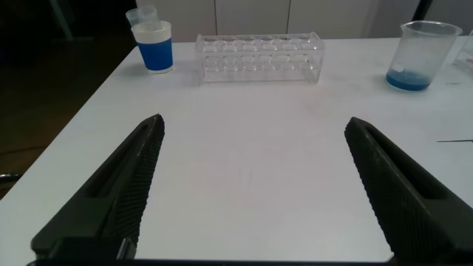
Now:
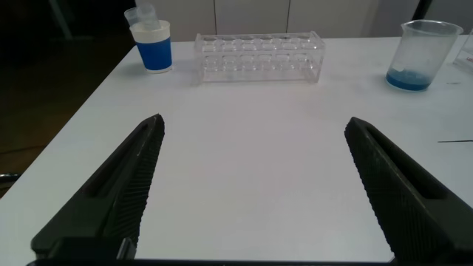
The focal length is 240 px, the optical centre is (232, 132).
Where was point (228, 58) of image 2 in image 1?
[228, 59]
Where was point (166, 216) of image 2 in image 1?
[167, 216]
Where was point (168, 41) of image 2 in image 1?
[169, 41]
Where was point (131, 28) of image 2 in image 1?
[132, 29]
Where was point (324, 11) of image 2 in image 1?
[324, 12]
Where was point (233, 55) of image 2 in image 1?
[234, 56]
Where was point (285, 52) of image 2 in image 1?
[285, 53]
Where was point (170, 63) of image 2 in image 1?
[171, 64]
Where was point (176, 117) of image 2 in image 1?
[177, 118]
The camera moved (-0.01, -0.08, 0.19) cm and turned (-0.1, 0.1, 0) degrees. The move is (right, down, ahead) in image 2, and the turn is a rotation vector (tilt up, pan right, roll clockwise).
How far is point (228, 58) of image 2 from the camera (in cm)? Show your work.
In image 1: (228, 59)
Lens distortion: small
Corrected for the turn = (228, 59) rotated by (0.1, -0.1, 0) degrees = (228, 59)
Disparity in y = 59 - 58 = 1 px, too small to triangulate
Depth by eye ≈ 44.1 cm
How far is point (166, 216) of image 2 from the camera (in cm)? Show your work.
In image 1: (167, 216)
Lens distortion: small
Corrected for the turn = (167, 216) rotated by (0.1, -0.1, 0) degrees = (167, 216)
Disparity in x = 167 - 166 = 1 px, too small to triangulate
Depth by eye ≈ 25.1 cm
